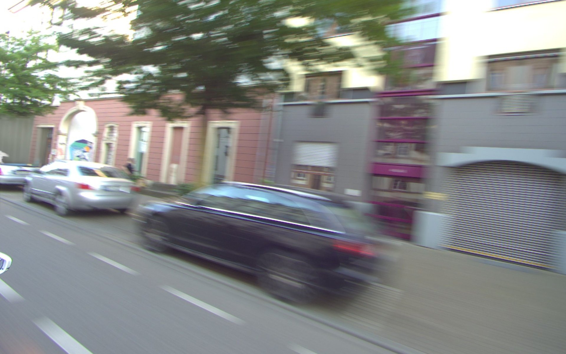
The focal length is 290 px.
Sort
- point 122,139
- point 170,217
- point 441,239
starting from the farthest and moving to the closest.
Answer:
point 122,139, point 441,239, point 170,217

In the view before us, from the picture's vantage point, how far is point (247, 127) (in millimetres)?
12992

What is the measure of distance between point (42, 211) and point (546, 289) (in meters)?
12.2

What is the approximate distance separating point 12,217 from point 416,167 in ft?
37.3

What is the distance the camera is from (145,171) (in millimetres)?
16696

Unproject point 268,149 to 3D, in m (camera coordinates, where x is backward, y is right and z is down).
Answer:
(-12.31, -0.66, -1.43)

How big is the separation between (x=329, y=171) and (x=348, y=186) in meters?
1.14

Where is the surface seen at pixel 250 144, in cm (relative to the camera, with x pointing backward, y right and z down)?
(-1286, -148, -172)

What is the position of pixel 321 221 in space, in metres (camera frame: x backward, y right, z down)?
(-3.96, 0.51, 0.47)

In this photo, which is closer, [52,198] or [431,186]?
[52,198]

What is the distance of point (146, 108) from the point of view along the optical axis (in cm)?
1015

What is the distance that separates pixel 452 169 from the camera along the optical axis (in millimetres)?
9503

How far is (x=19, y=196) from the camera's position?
10.1 meters

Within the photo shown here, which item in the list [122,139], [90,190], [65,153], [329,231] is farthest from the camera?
[65,153]

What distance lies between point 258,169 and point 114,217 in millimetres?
5760

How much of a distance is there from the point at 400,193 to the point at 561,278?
5.80 metres

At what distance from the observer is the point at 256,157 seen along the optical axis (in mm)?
12660

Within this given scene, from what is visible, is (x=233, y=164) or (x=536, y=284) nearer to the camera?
(x=536, y=284)

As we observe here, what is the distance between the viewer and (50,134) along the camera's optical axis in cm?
2411

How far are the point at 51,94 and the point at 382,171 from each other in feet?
55.9

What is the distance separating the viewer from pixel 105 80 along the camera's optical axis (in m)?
9.12

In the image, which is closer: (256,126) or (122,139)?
(256,126)

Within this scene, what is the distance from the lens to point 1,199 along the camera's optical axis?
934cm
